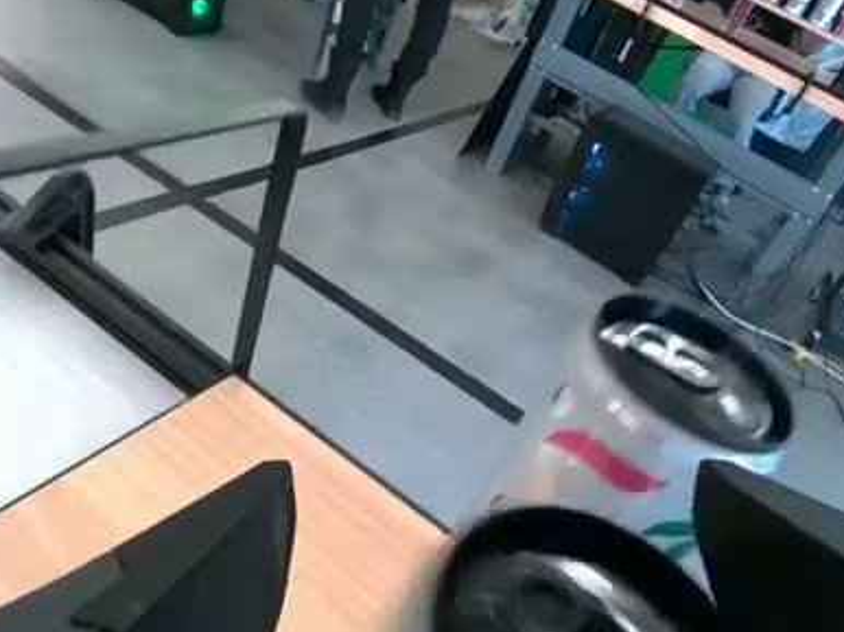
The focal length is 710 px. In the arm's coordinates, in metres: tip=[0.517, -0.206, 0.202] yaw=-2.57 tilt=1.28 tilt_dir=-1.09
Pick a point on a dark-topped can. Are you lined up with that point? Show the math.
Dark-topped can: pixel (580, 619)
Going straight down, the gripper lands at: (461, 569)
Offset right in the image ~ 0.020 m
Offset up in the image ~ -0.008 m
Image right, in the arm's axes = (cos(yaw), sin(yaw)) = (cos(-2.57), sin(-2.57)) = (-0.841, -0.541)
Image up, in the arm's axes = (-sin(yaw), cos(yaw)) = (0.541, -0.841)
Move = offset right * image right + offset up * image up = 0.020 * (-0.841, -0.541) + (-0.008) * (0.541, -0.841) = (-0.021, -0.004) m
Target = tip + move = (0.517, -0.206) + (-0.021, -0.004) = (0.496, -0.210) m
Distance to move = sqrt((-0.021)**2 + (-0.004)**2) = 0.021 m
Lined up (within 0.02 m)? 0.021 >= 0.02, so no
